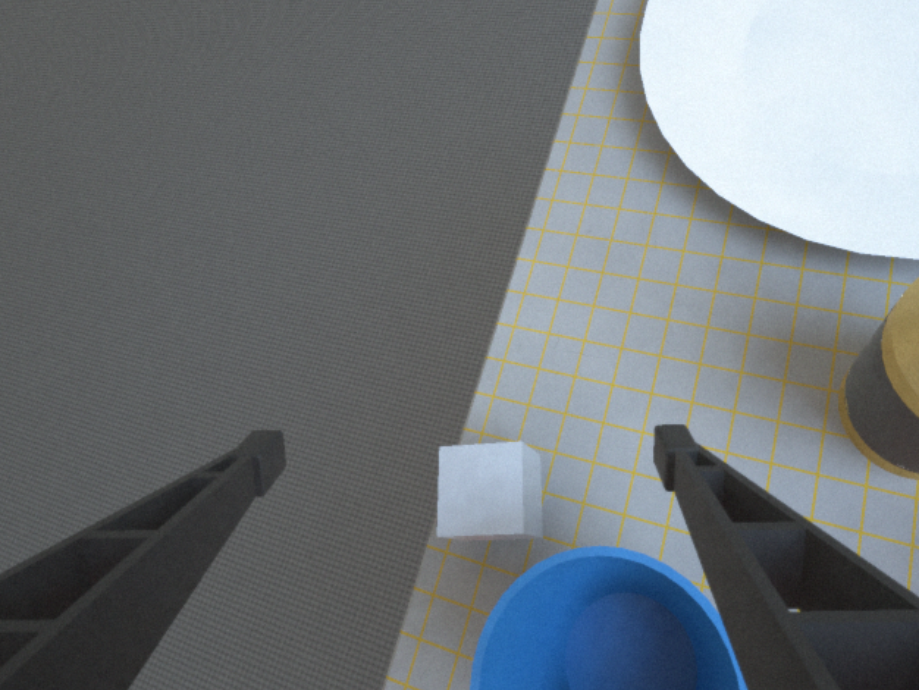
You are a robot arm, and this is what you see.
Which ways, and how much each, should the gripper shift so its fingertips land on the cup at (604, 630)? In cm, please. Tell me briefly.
The move is 4.7 cm right, 12.4 cm down and 8.6 cm forward.

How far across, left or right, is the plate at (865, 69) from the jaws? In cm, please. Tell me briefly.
Approximately 19.3 cm right.

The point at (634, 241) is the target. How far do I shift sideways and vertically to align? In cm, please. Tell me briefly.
It needs 7.2 cm right and 2.7 cm up.

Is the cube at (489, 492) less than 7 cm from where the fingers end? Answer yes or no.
no

